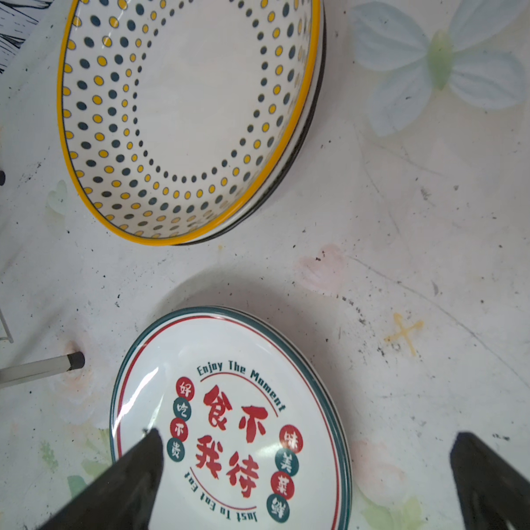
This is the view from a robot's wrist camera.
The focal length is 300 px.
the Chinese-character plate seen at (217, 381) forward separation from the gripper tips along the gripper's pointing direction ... 11.0 cm
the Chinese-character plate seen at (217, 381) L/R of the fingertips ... left
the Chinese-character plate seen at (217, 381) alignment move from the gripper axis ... left by 6.7 cm and down by 7.9 cm
